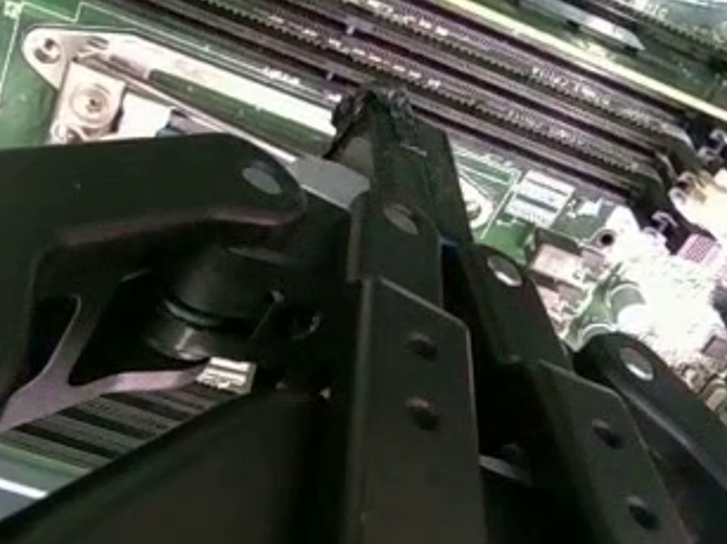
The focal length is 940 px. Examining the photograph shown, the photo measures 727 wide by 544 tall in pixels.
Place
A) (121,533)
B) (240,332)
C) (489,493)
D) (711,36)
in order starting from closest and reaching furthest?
(121,533) < (489,493) < (240,332) < (711,36)

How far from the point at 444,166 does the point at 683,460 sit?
59mm

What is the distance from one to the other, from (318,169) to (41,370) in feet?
0.168

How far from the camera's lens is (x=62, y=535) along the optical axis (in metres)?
0.067

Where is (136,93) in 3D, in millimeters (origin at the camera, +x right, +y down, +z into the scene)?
(-45, -36, 183)

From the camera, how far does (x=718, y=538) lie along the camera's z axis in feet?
0.352

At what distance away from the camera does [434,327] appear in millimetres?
99

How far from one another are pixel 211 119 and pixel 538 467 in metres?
0.117

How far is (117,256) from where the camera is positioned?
0.096m

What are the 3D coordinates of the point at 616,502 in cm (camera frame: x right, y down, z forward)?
(2.3, 2.1, 8.7)

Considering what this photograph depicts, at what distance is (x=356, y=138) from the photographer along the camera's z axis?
0.154 metres

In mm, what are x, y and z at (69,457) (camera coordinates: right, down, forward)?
(-78, 49, 248)

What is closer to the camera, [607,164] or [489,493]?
[489,493]

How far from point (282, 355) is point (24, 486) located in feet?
0.578

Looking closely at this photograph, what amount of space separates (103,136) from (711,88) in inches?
4.62

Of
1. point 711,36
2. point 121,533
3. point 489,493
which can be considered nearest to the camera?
point 121,533

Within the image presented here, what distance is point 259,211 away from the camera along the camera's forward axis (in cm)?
10.9

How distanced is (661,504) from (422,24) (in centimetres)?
11.5

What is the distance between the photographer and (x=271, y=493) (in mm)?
80

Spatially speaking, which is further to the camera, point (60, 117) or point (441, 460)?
point (60, 117)

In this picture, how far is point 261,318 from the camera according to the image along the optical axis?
11.4 centimetres

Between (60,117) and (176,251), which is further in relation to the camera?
(60,117)

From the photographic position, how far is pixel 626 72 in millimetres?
154
